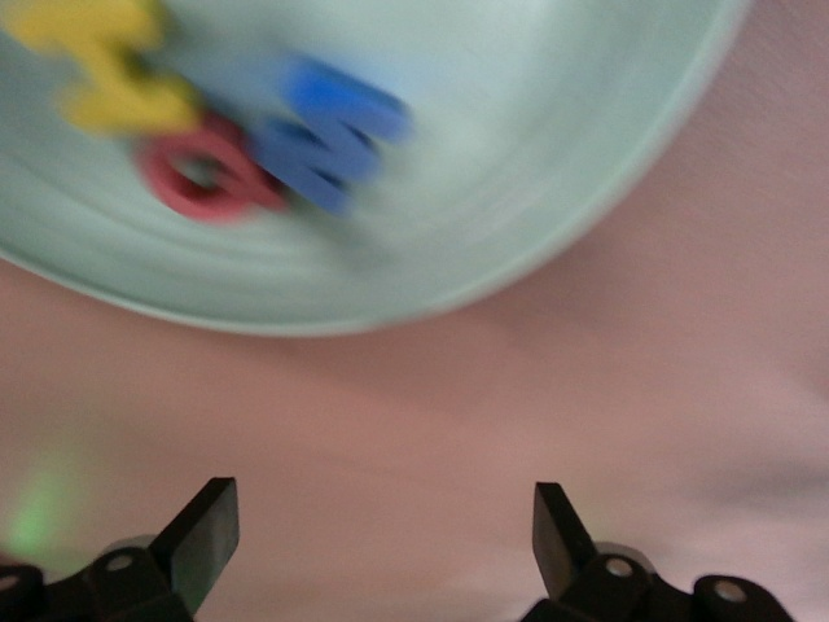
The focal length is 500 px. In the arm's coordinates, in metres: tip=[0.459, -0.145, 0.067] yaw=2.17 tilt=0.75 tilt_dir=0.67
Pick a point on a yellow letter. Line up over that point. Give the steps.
Yellow letter: at (124, 100)
Spot straight below the gripper: (380, 331)
Gap right in the picture ~ -0.055 m
Gap up in the picture ~ 0.110 m
Picture right, in the arm's axes = (cos(yaw), sin(yaw)) = (cos(2.17), sin(2.17)) = (-0.564, 0.826)
Picture up, in the arm's axes = (-sin(yaw), cos(yaw)) = (-0.826, -0.564)
Move = gap right * picture right + gap up * picture up = -0.055 * (-0.564, 0.826) + 0.110 * (-0.826, -0.564) = (-0.060, -0.107) m
New position = tip + move = (0.459, -0.145) + (-0.060, -0.107) = (0.399, -0.252) m
Length of the move = sqrt((-0.060)**2 + (-0.107)**2) = 0.123 m
Already lined up (within 0.02 m)? 0.123 >= 0.02, so no
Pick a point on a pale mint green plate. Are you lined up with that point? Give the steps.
Pale mint green plate: at (545, 103)
Spot straight below the gripper: (380, 331)
Gap right in the picture ~ 0.051 m
Gap up in the picture ~ 0.102 m
Picture right, in the arm's axes = (cos(yaw), sin(yaw)) = (cos(2.17), sin(2.17)) = (-0.564, 0.826)
Picture up, in the arm's axes = (-sin(yaw), cos(yaw)) = (-0.826, -0.564)
Move = gap right * picture right + gap up * picture up = 0.051 * (-0.564, 0.826) + 0.102 * (-0.826, -0.564) = (-0.113, -0.015) m
New position = tip + move = (0.459, -0.145) + (-0.113, -0.015) = (0.346, -0.160) m
Length of the move = sqrt((-0.113)**2 + (-0.015)**2) = 0.114 m
Lined up (within 0.02 m)? 0.114 >= 0.02, so no
